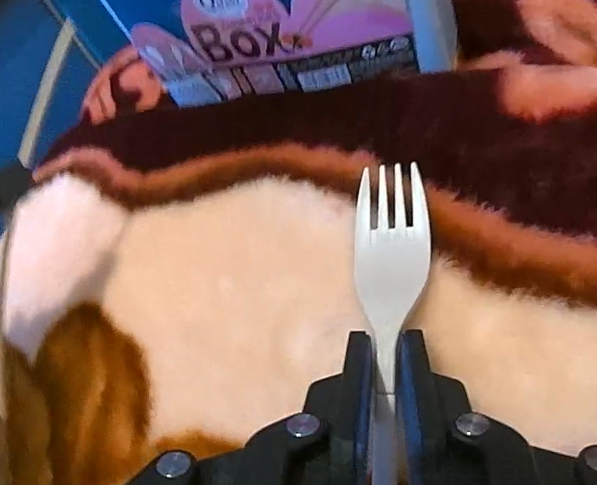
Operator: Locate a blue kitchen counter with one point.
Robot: I don't see any blue kitchen counter in this image.
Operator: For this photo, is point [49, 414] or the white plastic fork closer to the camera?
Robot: the white plastic fork
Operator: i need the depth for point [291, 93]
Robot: 21.5 cm, roughly.
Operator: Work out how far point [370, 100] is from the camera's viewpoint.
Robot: Maybe 18.5 cm.
